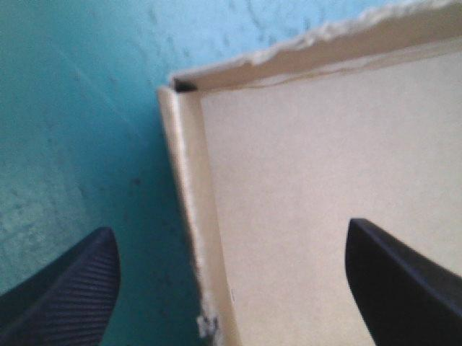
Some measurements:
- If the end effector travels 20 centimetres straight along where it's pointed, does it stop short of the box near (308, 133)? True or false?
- False.
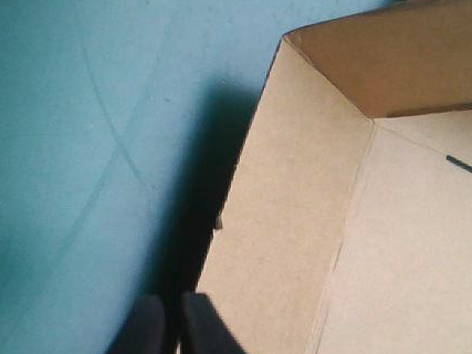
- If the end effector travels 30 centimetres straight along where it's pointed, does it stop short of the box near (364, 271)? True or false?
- False.
